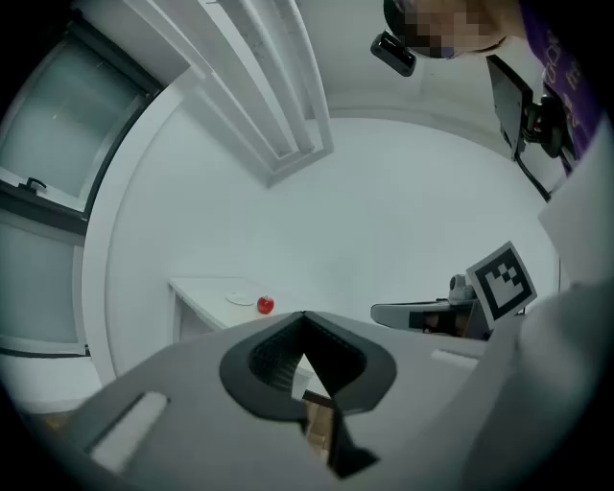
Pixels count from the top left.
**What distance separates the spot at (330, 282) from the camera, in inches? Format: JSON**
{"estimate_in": 37.1}

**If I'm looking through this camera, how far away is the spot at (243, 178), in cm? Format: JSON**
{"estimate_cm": 93.5}

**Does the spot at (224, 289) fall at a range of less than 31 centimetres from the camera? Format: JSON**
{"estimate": false}

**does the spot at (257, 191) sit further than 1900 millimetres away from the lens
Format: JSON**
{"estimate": false}

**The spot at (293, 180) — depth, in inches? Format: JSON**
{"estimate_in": 46.0}

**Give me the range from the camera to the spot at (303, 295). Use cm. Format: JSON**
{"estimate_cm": 97.9}

